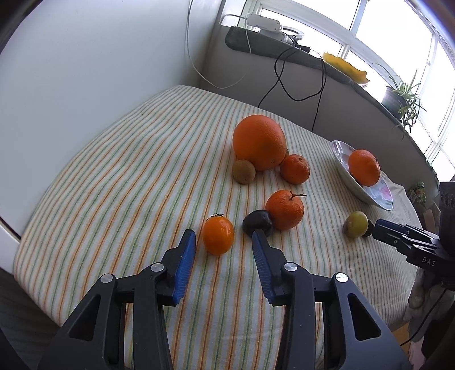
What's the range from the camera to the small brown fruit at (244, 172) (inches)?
about 7.1 inches

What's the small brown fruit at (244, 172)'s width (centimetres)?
about 2.5 centimetres

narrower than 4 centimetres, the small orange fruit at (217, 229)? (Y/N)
Y

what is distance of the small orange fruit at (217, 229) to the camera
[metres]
about 0.122 metres

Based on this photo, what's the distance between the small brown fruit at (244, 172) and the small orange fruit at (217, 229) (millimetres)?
about 78 millimetres

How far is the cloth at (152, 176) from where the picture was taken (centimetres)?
about 16.2 centimetres

